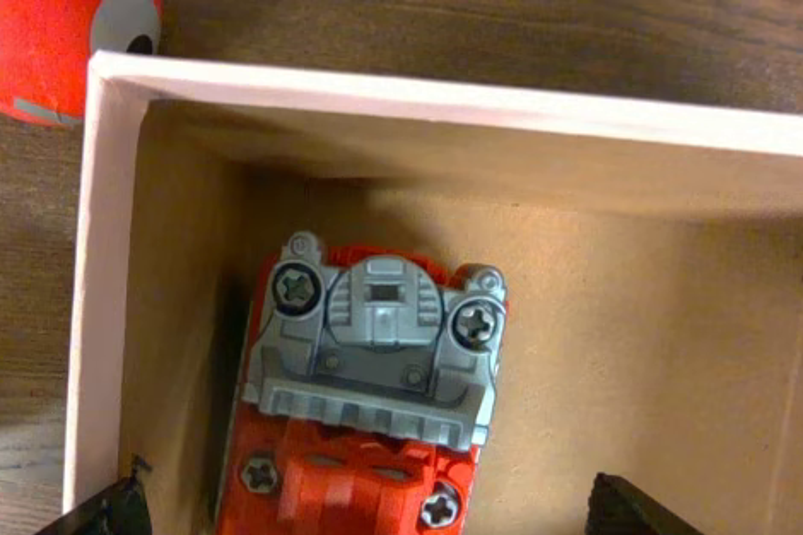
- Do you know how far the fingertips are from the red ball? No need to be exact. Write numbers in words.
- thirteen centimetres
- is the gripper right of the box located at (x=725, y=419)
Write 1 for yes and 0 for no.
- 0
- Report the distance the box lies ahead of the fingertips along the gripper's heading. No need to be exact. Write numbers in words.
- eight centimetres
